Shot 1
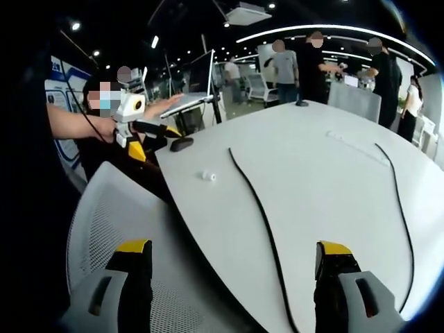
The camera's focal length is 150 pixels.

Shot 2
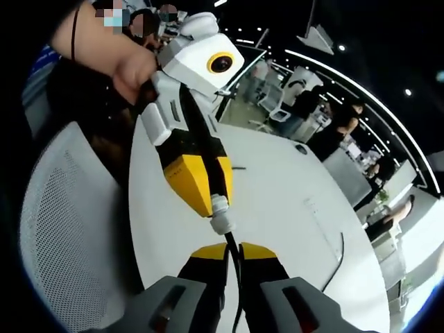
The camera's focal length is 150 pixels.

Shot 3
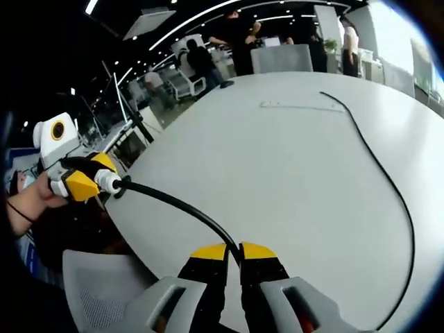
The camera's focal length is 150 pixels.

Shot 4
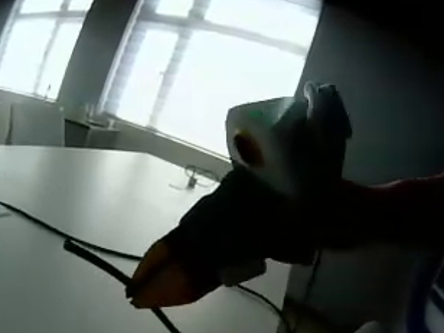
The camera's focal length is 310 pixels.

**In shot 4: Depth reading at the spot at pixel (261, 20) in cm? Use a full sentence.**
The range from the camera to the spot at pixel (261, 20) is 258 cm.

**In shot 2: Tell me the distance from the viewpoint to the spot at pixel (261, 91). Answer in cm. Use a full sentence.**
The spot at pixel (261, 91) appears at a camera distance of 370 cm.

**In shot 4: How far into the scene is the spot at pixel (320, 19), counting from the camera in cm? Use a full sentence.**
Looking through the camera, the spot at pixel (320, 19) is about 234 cm away.

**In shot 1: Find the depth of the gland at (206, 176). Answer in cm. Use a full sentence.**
The camera is separated from the gland at (206, 176) by 38 cm.

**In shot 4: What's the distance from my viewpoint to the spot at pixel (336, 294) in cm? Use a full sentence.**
The estimated depth of the spot at pixel (336, 294) from the camera is 220 cm.

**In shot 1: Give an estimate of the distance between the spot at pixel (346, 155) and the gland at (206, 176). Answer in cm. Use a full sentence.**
The straight-line distance between the spot at pixel (346, 155) and the gland at (206, 176) is 44 cm.

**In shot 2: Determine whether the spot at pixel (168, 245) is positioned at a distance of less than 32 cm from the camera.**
Yes.

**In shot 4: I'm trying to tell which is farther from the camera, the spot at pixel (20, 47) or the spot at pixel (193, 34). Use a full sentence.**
Of the spot at pixel (20, 47) and the spot at pixel (193, 34), the more distant from the viewpoint is the spot at pixel (20, 47).

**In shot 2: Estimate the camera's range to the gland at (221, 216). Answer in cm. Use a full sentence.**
The distance from the camera to the gland at (221, 216) is 11 cm.

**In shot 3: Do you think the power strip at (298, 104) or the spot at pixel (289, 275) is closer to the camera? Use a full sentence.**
Between the power strip at (298, 104) and the spot at pixel (289, 275), the one that comes first in depth is the spot at pixel (289, 275).

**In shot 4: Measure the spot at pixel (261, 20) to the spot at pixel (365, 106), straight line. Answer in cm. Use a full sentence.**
The actual distance between the spot at pixel (261, 20) and the spot at pixel (365, 106) is close to 116 cm.

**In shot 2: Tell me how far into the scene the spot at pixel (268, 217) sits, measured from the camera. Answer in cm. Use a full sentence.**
The distance from the camera to the spot at pixel (268, 217) is 39 cm.

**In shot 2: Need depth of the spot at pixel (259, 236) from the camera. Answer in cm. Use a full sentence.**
The distance between the lens and the spot at pixel (259, 236) is 33 cm.

